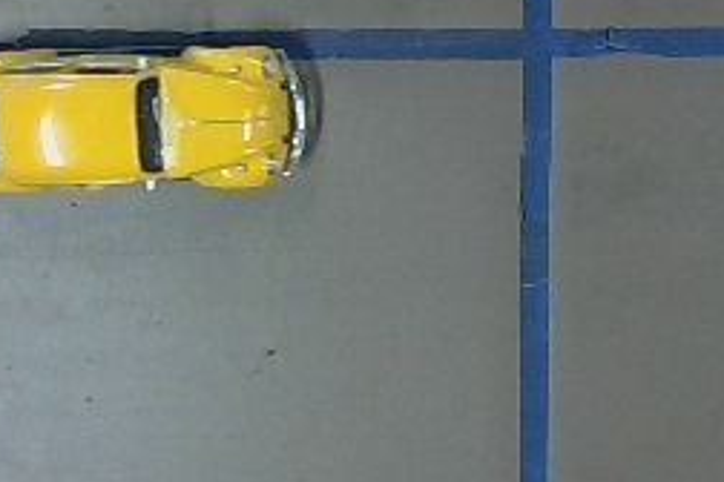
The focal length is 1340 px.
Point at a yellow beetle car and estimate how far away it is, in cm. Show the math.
Position in the image: (15, 119)
Opposite edges: (116, 54), (118, 183)
Apparent span = √((118 − 116)² + (183 − 54)²) = 129 px
Real span ≈ 4.3 cm
Depth = focal length × real span ÷ apparent span = 1340 × 4.3 ÷ 129 = 44.7 cm
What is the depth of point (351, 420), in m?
0.474
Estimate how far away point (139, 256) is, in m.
0.467
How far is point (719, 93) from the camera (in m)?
0.455
